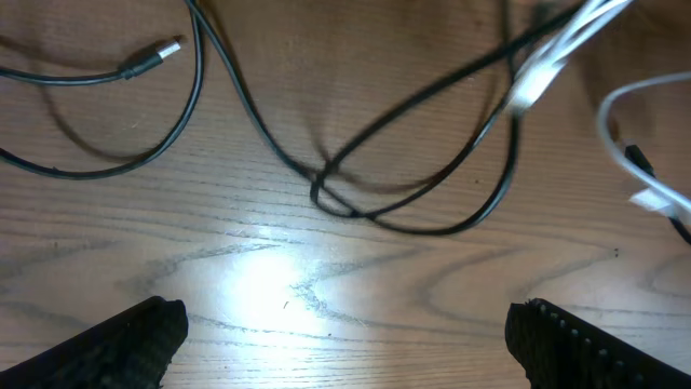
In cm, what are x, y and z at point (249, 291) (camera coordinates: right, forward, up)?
(-7.2, 25.5, -7.0)

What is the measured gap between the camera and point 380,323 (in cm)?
28.7

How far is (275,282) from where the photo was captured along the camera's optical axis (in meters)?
0.257

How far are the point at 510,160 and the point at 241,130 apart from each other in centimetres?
19.7

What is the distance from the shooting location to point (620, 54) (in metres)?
0.259

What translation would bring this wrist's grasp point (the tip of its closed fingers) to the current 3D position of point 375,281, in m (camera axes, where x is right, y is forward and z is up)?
(0.022, 0.179, -0.034)

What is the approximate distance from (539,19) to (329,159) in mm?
173

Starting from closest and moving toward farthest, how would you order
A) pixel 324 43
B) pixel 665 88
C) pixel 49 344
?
pixel 324 43, pixel 49 344, pixel 665 88

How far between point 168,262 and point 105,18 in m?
0.150

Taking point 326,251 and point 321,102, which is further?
point 326,251

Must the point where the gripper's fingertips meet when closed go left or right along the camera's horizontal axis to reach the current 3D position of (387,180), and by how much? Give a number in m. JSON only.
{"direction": "right", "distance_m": 0.029}

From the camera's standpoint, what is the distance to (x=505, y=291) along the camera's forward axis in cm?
30.4

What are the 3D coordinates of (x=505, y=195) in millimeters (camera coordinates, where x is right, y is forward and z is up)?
(124, 275, 0)

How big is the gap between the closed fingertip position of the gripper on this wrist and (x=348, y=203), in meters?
0.158

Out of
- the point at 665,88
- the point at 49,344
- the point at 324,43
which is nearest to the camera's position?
the point at 324,43

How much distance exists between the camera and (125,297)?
0.782ft

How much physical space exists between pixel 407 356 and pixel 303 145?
0.666ft

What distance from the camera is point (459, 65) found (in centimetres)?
23.7

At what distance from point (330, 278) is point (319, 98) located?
13.1cm

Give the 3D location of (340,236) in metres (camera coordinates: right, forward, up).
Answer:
(-0.005, 0.257, -0.030)

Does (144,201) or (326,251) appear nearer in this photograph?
(144,201)

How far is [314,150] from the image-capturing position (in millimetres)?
234

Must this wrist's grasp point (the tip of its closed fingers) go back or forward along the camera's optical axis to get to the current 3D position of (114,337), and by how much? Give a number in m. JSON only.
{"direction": "back", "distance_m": 0.023}

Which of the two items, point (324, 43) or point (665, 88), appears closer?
point (324, 43)

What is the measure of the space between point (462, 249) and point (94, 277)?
0.871ft

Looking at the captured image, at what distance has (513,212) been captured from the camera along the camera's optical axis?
0.281 m

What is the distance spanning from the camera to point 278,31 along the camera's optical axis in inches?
8.22
